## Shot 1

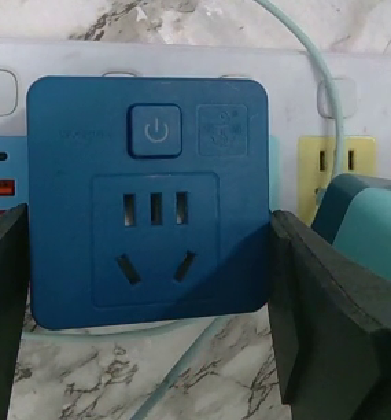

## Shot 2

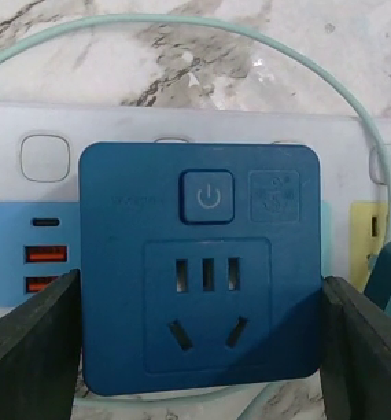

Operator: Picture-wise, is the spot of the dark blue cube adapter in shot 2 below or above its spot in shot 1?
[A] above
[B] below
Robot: B
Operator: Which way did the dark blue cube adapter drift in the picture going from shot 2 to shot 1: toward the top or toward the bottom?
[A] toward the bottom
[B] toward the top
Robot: B
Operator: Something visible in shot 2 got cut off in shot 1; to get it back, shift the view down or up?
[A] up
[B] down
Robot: A
